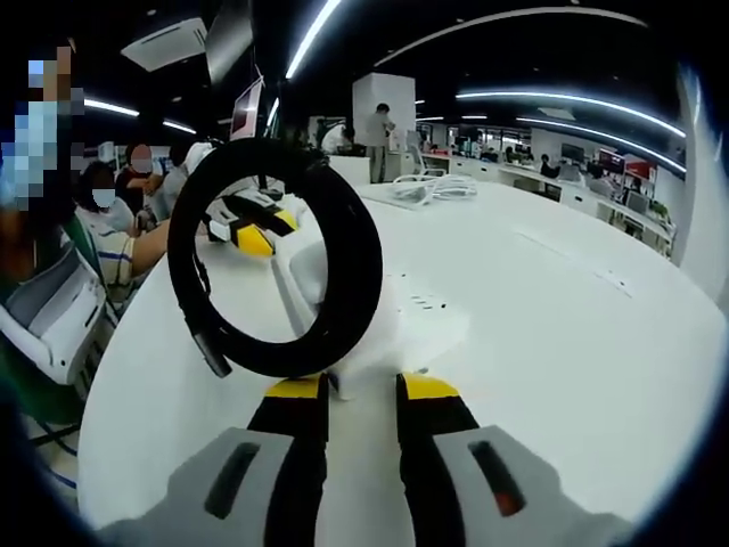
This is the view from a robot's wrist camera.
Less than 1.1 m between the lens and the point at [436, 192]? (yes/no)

Yes

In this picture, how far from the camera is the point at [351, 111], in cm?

Approx. 450.5 cm

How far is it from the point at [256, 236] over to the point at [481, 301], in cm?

Approx. 23.1 cm

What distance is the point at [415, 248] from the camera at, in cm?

Approx. 28.7 cm

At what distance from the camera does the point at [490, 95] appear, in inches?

Approx. 143.3 in

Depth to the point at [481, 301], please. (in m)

Approx. 0.189 m

